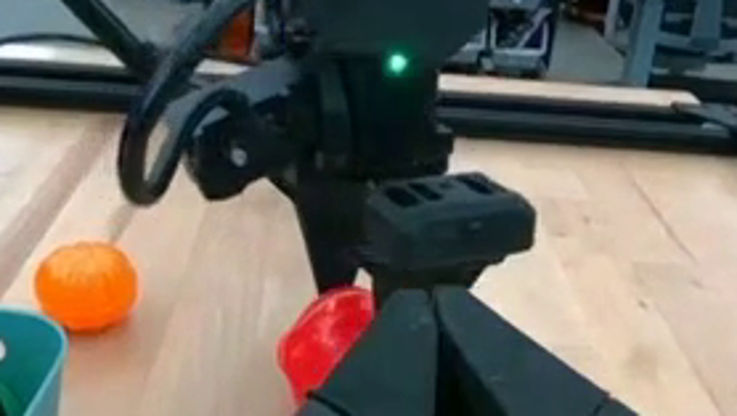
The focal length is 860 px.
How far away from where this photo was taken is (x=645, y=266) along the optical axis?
1.838 ft

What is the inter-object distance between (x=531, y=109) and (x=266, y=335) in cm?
41.9

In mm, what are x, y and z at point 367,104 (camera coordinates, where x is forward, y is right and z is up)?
(325, -1, 39)

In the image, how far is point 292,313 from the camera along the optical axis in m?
0.474

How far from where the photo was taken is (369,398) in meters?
0.073

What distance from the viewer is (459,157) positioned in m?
0.699

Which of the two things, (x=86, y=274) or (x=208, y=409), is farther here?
(x=86, y=274)

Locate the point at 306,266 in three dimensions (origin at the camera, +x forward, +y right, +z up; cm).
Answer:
(52.3, -3.8, -3.5)

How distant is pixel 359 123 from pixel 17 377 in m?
0.175

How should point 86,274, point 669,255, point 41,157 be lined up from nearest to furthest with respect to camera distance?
point 86,274
point 669,255
point 41,157

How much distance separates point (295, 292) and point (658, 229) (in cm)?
27.4

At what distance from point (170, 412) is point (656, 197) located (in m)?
0.419

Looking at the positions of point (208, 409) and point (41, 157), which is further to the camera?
point (41, 157)

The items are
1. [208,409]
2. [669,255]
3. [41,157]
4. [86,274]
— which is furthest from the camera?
[41,157]

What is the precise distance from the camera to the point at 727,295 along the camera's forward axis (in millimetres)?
534

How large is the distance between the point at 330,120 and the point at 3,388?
0.161 metres

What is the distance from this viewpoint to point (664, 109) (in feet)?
2.643

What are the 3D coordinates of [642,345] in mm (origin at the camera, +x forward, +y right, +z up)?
(478, 150, -75)

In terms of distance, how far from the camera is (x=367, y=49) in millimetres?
267

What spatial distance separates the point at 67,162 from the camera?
0.628 m

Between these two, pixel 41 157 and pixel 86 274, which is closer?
pixel 86 274

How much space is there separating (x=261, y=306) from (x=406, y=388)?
41.0 centimetres

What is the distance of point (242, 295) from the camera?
48.6 centimetres
